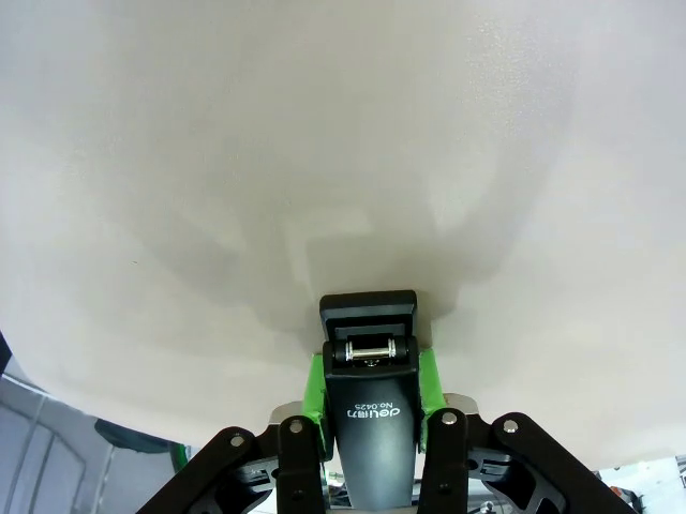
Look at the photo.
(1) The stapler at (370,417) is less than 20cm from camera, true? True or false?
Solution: true
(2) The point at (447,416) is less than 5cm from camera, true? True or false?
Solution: false
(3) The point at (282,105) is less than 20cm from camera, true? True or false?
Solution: true
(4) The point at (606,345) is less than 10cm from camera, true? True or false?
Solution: false
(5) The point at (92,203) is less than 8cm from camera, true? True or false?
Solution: false
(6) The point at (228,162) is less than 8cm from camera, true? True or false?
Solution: false
